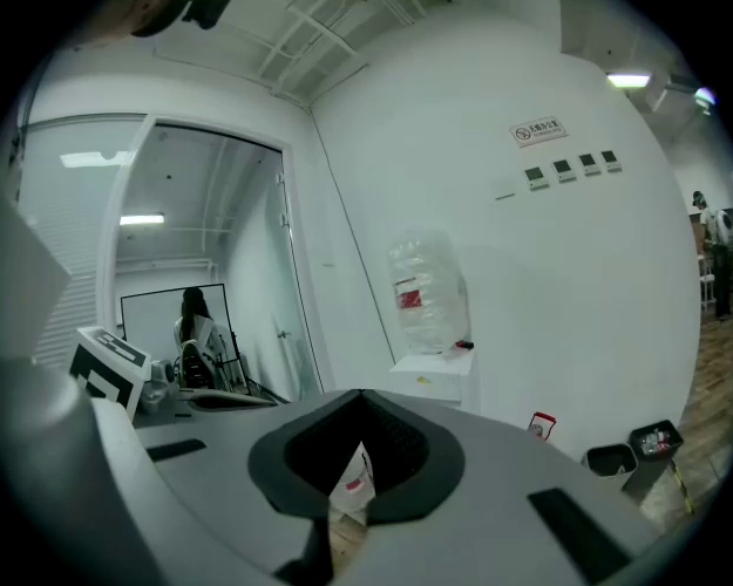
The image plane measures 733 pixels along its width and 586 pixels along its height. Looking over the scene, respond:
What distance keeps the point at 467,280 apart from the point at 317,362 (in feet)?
2.842

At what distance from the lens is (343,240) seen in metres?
1.094

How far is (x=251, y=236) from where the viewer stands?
2.115 m

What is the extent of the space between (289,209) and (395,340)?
101.2 centimetres

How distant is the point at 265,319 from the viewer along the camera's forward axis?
199.0 centimetres

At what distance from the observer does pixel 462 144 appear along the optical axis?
0.626 m

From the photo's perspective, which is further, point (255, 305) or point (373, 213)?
point (255, 305)

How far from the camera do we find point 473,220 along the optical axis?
0.662m

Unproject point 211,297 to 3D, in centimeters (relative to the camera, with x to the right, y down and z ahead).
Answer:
(-172.4, 3.7, 161.0)

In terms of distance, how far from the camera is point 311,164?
45.52 inches

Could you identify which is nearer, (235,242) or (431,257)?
(431,257)

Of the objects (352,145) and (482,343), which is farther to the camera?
(352,145)

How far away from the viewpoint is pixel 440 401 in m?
0.551

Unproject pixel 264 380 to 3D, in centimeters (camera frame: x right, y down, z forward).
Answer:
(-157.8, 134.4, 235.1)

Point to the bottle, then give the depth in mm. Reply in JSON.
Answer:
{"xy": [428, 297], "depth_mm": 576}

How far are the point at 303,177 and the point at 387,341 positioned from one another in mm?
1232

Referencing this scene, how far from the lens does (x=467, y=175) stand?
0.644 meters

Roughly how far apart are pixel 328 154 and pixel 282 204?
54.0cm
